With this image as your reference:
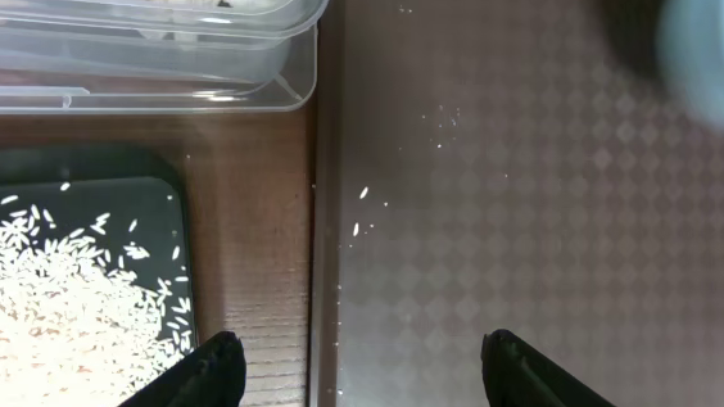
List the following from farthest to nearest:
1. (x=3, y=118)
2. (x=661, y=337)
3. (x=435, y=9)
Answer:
(x=661, y=337) → (x=435, y=9) → (x=3, y=118)

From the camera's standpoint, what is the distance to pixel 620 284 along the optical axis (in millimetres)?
255

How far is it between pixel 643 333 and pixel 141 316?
0.288 meters

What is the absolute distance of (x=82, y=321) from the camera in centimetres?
19.3

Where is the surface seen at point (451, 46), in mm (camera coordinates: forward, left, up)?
(240, -51, 90)

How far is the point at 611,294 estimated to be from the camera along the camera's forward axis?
254 millimetres

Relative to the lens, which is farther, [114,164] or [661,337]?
[661,337]

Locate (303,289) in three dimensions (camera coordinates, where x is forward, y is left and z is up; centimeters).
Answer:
(21.9, 3.1, -4.5)

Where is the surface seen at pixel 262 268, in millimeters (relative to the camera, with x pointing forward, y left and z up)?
(215, 51, -34)

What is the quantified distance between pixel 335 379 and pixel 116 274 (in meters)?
0.121

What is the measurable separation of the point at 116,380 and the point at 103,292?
42 millimetres

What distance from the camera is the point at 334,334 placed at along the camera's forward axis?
0.718ft

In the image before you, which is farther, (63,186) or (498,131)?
(498,131)

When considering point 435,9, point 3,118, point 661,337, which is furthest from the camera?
point 661,337

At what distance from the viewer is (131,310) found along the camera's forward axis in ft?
0.649

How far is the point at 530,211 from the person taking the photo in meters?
0.245

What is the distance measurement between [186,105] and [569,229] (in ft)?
0.741

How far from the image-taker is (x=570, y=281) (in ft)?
0.816

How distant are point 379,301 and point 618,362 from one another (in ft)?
0.513

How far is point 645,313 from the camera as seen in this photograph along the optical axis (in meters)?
0.258

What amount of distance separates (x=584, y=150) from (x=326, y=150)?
6.25 inches

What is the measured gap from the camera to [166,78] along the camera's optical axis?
0.673ft

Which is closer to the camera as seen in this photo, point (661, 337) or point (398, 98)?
point (398, 98)
